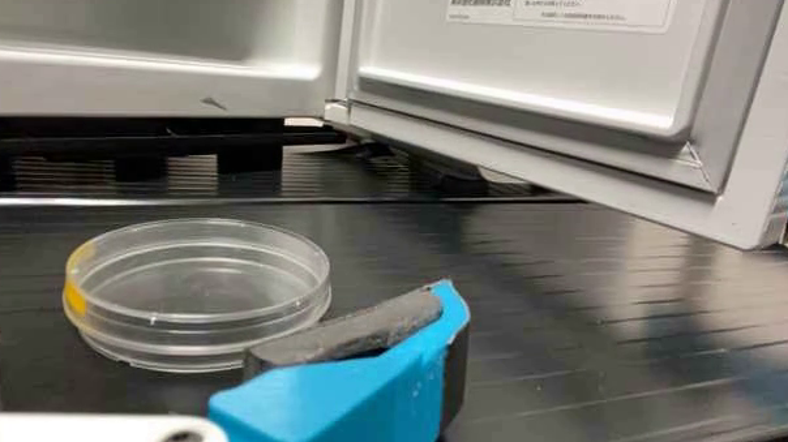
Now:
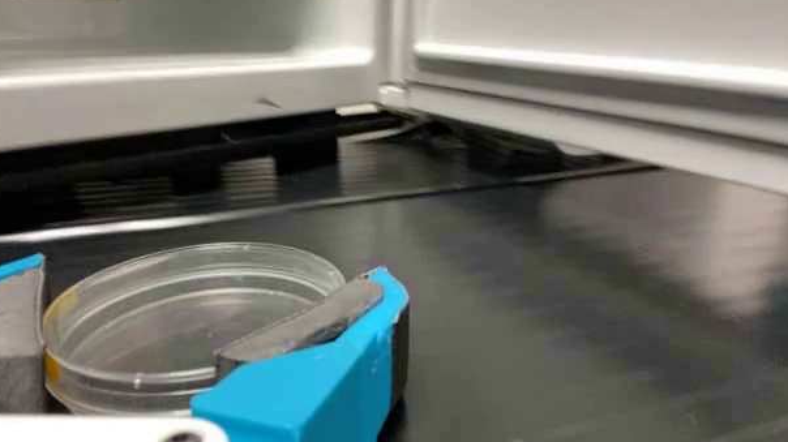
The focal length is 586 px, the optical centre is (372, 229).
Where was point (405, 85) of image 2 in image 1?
[348, 103]
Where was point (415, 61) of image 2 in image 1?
[359, 82]
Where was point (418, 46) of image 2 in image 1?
[362, 68]
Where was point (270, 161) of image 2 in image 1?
[214, 159]
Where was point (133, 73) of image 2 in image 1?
[89, 59]
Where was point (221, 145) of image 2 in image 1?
[167, 137]
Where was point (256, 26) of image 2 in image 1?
[213, 34]
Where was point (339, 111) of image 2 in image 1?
[285, 121]
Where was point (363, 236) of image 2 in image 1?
[295, 231]
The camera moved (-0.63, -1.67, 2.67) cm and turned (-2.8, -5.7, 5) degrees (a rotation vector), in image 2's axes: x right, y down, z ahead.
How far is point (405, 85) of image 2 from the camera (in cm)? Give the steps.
Same point in image 1: (348, 103)
Lens distortion: small
With the camera's turn undone = (348, 103) rotated by (2.8, 5.7, -5) degrees = (394, 73)
Shift in y = 73 - 85 = -12 px
Pixels from centre = 73 - 229 = -156 px
Depth = (focal length × move down - pixels from centre × move ahead) / shift = (586 × (-1.67) - (-156) × 2.67) / (-12) = (-978.62 - (-416.52)) / (-12) = -562.1 / (-12) = 46.8 cm
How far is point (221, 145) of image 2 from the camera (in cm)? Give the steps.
Same point in image 1: (167, 137)
Lens distortion: small
With the camera's turn undone = (167, 137) rotated by (2.8, 5.7, -5) degrees = (221, 126)
Shift in y = 126 - 145 = -19 px
Pixels from centre = 126 - 229 = -103 px
Depth = (focal length × move down - pixels from centre × move ahead) / shift = (586 × (-1.67) - (-103) × 2.67) / (-19) = (-978.62 - (-275.01)) / (-19) = -703.61 / (-19) = 37.0 cm
